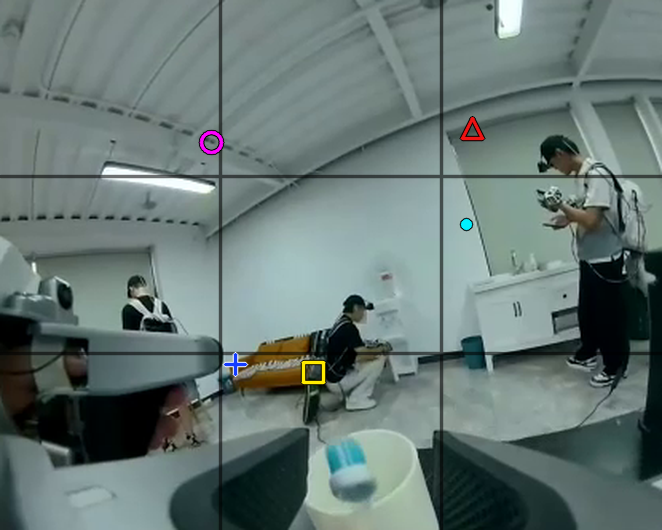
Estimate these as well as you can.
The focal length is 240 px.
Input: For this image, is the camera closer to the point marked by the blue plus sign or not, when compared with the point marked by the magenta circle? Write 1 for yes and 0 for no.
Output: 0
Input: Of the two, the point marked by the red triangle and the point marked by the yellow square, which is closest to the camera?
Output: point marked by the yellow square
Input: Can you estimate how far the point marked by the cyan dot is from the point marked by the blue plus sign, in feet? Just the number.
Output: 11.8
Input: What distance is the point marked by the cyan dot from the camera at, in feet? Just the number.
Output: 7.6
